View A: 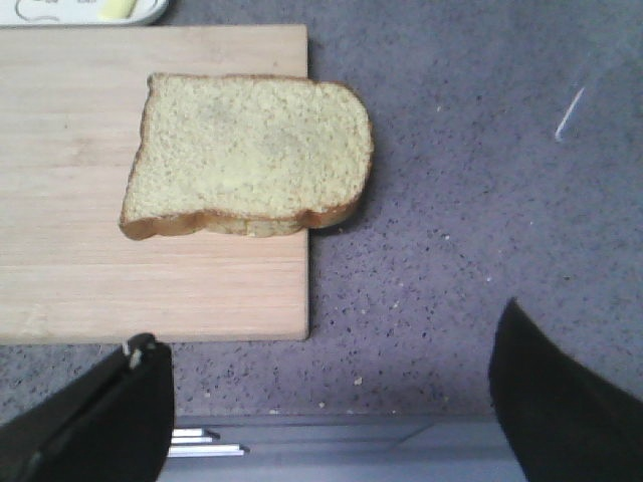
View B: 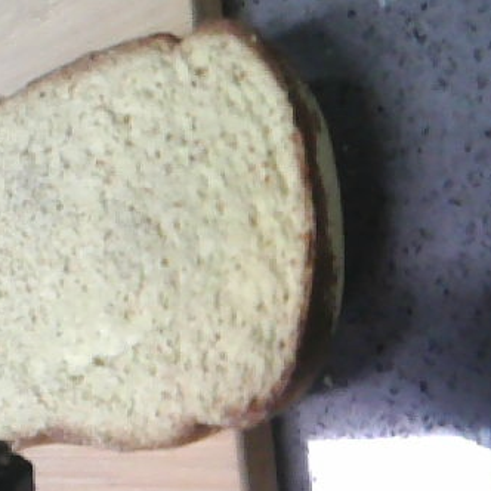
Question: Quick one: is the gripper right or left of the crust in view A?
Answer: Right

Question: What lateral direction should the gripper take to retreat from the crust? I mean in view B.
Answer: Left

